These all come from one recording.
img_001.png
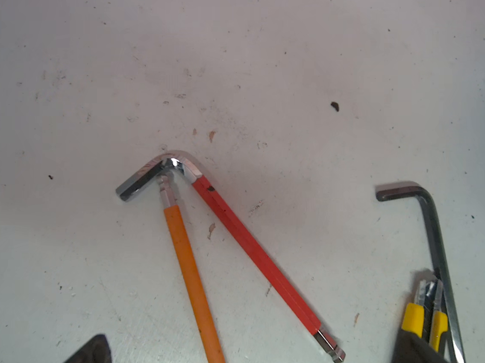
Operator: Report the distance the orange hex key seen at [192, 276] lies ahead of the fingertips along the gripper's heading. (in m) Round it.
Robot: 0.08 meters
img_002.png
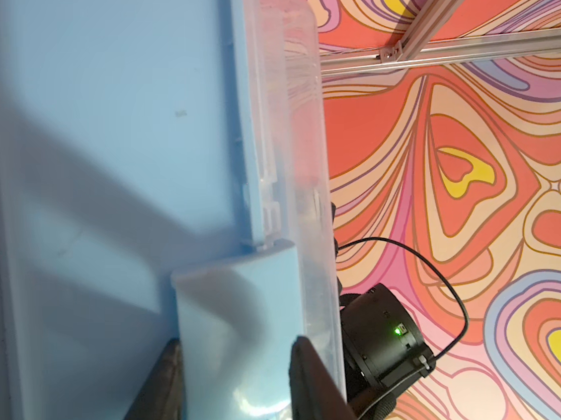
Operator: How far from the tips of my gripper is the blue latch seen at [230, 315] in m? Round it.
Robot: 0.01 meters
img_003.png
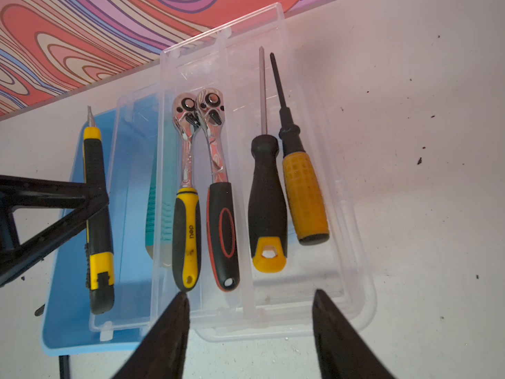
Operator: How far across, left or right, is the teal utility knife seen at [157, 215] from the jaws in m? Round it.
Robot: left: 0.06 meters
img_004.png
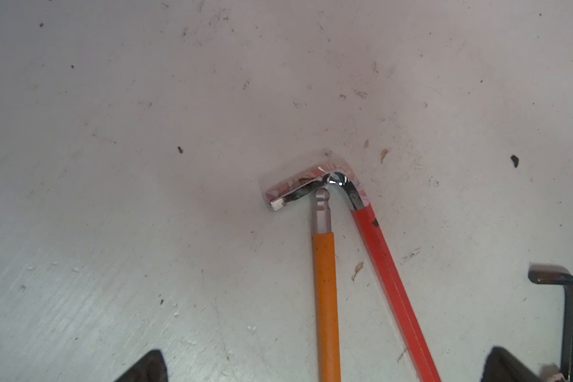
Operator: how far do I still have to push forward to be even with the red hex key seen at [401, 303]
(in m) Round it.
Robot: 0.07 meters
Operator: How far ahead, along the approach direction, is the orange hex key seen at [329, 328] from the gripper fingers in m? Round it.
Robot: 0.06 meters
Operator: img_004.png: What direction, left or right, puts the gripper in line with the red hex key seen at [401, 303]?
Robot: right
